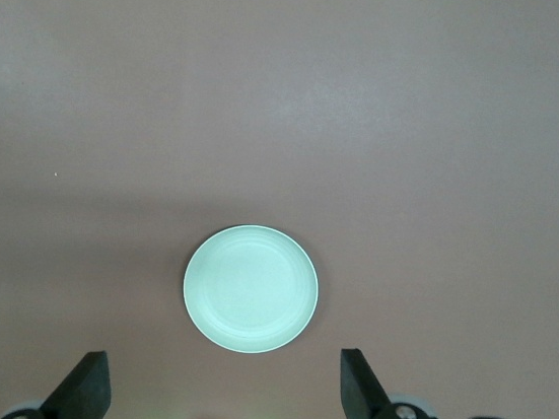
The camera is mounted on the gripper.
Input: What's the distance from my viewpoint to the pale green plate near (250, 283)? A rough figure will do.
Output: 66 centimetres
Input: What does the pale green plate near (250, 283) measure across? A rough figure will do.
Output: 22 centimetres
